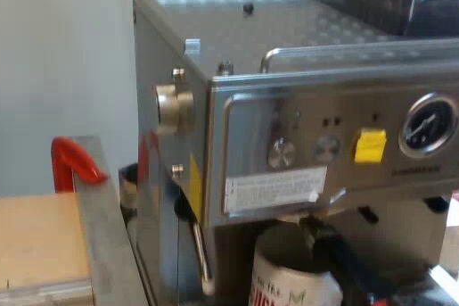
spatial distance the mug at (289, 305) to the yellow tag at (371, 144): 15.7 cm
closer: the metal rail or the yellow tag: the yellow tag
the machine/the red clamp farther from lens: the red clamp
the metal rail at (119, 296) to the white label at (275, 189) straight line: 25.0 cm
